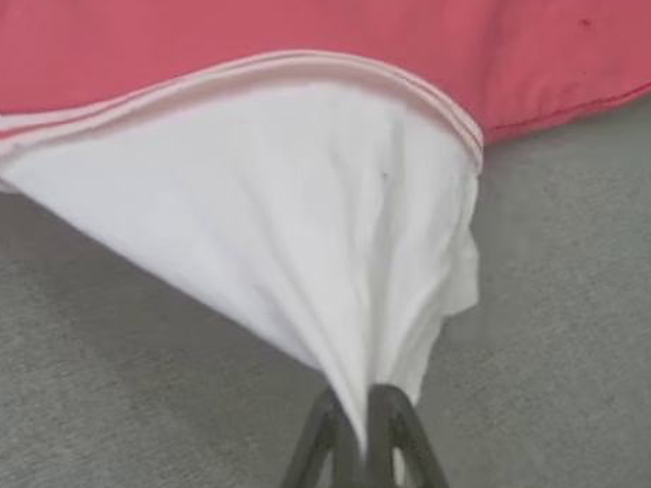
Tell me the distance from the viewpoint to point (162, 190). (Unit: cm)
about 14 cm
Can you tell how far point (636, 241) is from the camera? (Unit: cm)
about 28 cm
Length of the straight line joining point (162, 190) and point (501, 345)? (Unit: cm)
about 14 cm
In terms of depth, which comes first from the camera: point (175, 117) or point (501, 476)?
point (175, 117)
